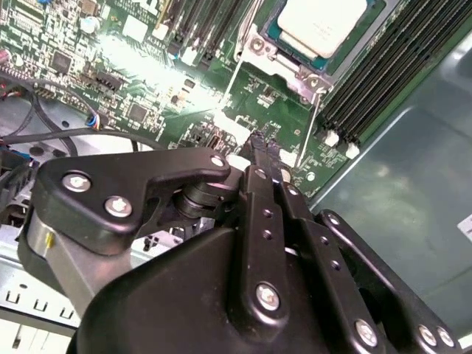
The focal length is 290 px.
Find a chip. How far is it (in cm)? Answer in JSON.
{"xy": [61, 62], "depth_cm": 19.7}
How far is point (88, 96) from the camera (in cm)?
21.1
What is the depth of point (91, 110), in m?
0.200
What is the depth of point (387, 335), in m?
0.085
